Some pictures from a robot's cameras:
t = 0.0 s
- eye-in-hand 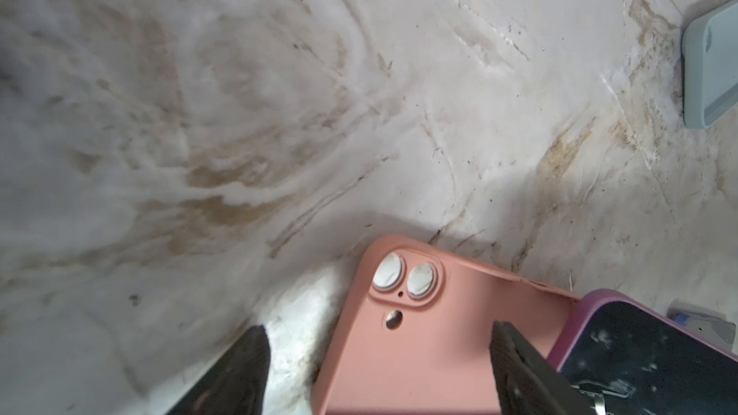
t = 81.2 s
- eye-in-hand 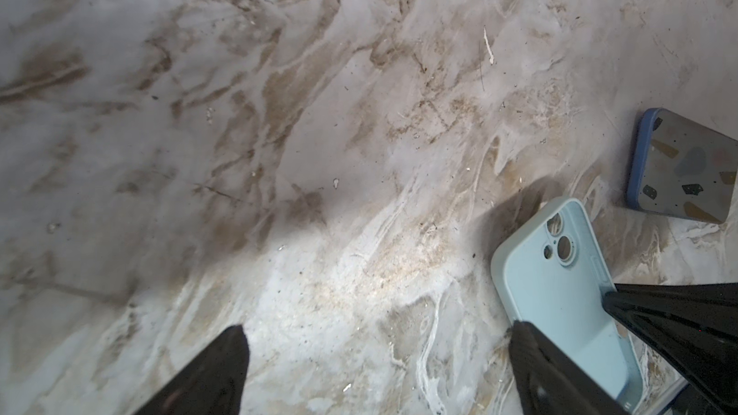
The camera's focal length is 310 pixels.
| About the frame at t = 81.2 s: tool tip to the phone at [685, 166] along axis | 0.149 meters. |
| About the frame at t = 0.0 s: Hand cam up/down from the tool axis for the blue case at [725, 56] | Up. |
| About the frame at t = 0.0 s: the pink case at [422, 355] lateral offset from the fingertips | Right 0.019 meters. |
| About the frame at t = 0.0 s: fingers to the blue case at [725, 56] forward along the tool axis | 0.192 meters. |
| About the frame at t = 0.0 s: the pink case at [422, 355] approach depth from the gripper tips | 0.025 meters. |
